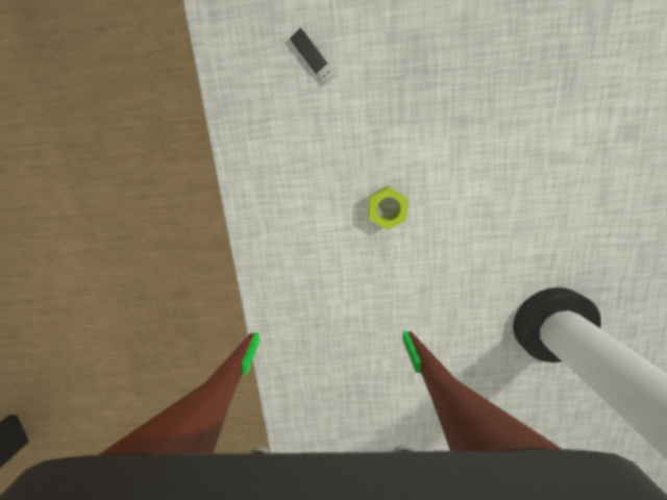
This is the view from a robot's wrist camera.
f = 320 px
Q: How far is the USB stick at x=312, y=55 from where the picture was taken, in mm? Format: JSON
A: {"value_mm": 298}
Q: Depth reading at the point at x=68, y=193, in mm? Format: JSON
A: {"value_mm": 1253}
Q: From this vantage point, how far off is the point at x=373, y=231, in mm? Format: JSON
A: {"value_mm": 353}
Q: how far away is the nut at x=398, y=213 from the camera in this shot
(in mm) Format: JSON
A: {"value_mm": 332}
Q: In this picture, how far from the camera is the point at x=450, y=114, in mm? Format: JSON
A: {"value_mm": 318}
